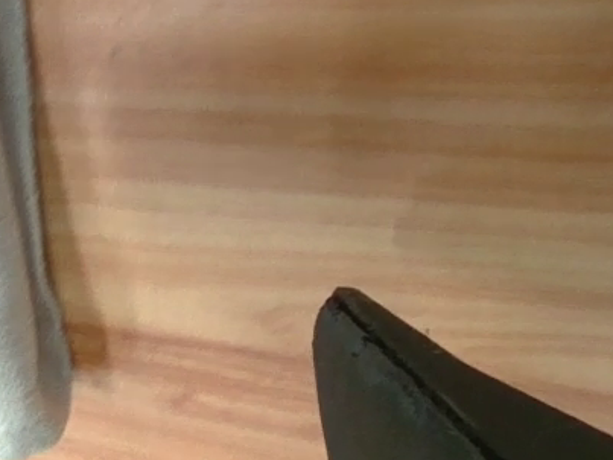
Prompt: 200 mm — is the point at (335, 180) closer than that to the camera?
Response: Yes

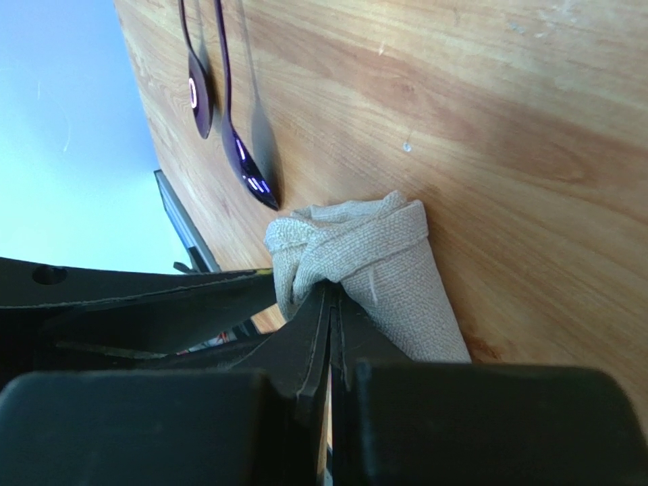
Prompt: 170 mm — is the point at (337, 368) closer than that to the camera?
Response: Yes

